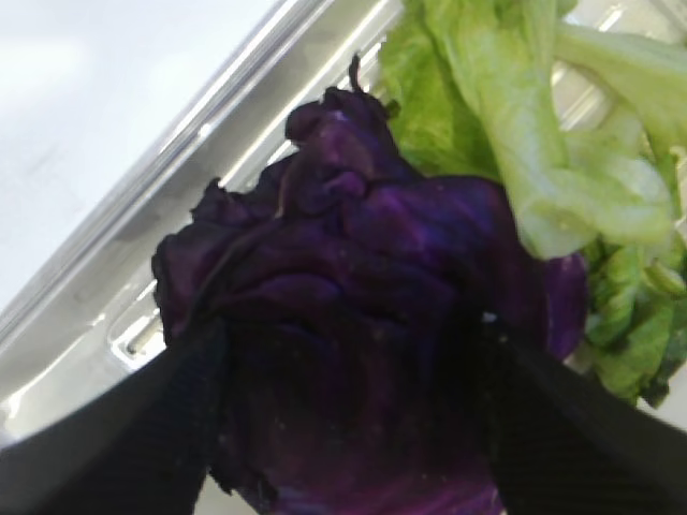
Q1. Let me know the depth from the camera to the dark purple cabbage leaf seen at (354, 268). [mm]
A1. roughly 109 millimetres

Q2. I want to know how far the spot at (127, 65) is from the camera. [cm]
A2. roughly 14.4 centimetres

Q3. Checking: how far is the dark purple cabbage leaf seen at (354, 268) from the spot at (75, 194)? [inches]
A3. roughly 3.4 inches

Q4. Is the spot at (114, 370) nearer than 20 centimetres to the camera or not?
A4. yes

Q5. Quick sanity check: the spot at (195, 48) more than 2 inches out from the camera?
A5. yes

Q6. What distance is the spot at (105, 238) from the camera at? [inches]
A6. roughly 5.5 inches

